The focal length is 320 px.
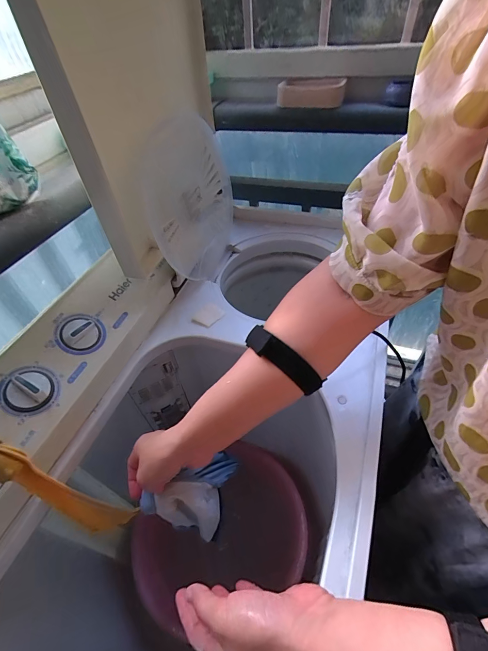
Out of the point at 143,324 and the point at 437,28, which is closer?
the point at 437,28

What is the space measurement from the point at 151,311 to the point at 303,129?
1.498ft

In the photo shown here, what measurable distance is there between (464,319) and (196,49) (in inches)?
26.94

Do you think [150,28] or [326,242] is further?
[326,242]

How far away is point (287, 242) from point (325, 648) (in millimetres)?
602

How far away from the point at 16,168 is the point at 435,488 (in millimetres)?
588

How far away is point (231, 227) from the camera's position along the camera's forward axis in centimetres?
67.2

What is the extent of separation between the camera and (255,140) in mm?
824

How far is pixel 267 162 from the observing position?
85.6 centimetres

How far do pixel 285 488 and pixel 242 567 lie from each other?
0.173 meters

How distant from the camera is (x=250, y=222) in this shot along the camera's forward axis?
2.295 ft

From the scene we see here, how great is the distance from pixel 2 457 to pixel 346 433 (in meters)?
0.331

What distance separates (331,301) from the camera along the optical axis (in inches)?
11.01

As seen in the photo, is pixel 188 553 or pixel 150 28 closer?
pixel 150 28

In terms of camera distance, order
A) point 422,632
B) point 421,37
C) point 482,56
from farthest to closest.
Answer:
point 421,37, point 422,632, point 482,56

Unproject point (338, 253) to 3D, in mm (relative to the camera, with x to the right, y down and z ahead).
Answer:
(82, -63, 278)

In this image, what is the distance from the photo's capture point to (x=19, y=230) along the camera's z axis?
37.6 centimetres

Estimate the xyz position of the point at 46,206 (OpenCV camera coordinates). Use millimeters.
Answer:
(-249, -150, 402)

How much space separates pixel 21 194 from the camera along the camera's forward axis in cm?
38.1

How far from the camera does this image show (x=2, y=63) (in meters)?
0.506

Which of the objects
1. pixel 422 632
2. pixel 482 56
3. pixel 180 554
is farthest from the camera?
pixel 180 554

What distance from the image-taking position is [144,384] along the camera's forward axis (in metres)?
0.566

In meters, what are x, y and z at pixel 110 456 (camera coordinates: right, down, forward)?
(-0.273, 0.268, 0.651)
